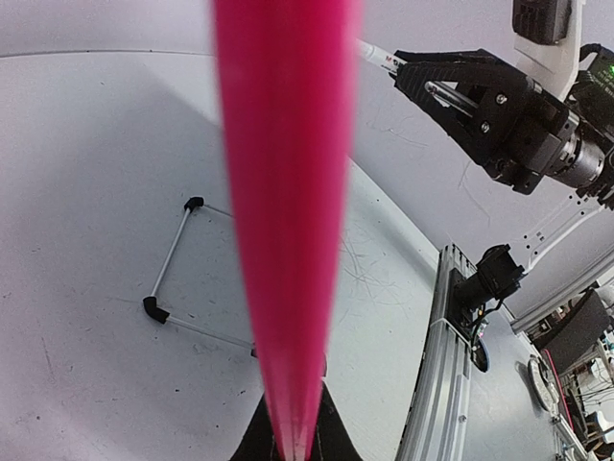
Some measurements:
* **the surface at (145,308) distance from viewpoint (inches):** 9.8
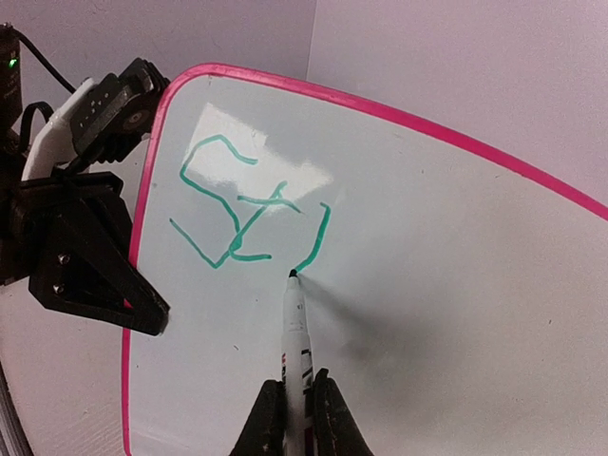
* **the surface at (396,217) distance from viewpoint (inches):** 4.8
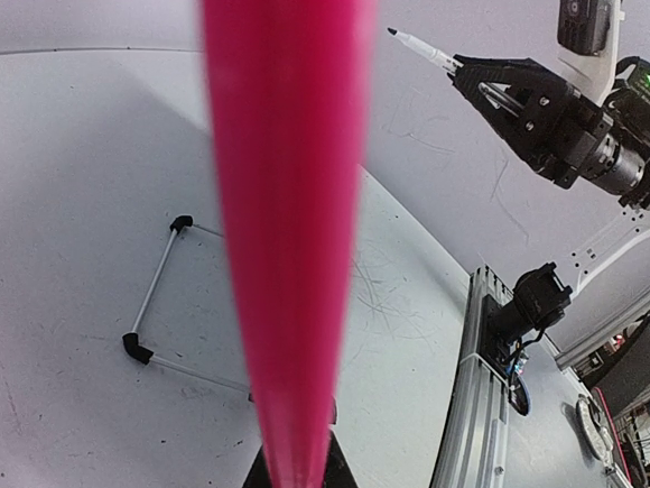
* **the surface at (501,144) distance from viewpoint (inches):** 25.9
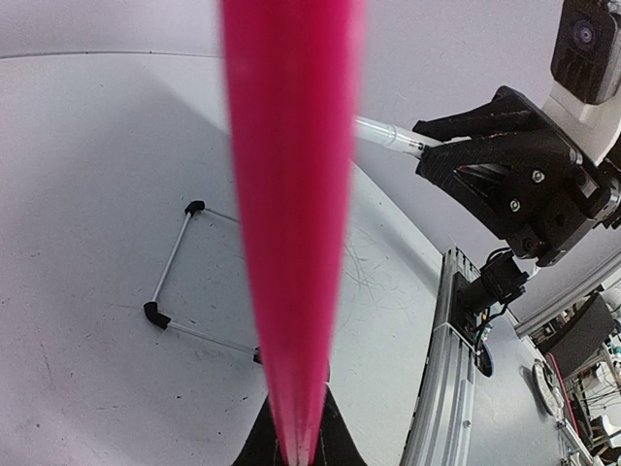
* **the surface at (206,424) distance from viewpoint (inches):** 8.4
